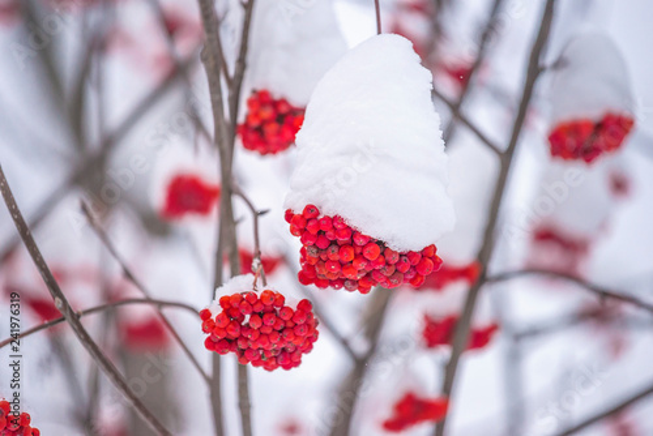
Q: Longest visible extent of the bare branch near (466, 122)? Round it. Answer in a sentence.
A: The longest side of the bare branch near (466, 122) is approximately 6 centimeters.
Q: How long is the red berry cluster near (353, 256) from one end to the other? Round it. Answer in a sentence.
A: The length of the red berry cluster near (353, 256) is about 7 centimeters.
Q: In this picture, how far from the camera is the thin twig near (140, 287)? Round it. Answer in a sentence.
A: From the lens, the thin twig near (140, 287) is about 49 centimeters away.
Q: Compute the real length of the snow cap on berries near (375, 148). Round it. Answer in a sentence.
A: The span of the snow cap on berries near (375, 148) along its longest direction is 10 centimeters.
